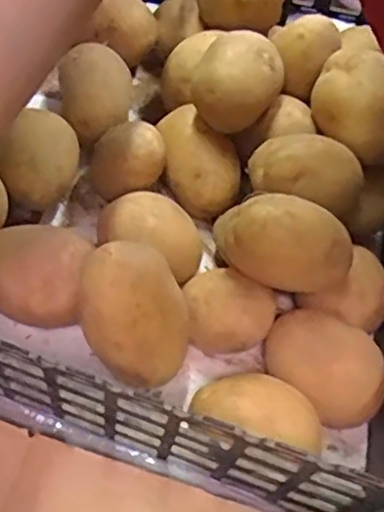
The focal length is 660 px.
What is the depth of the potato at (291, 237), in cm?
45.4
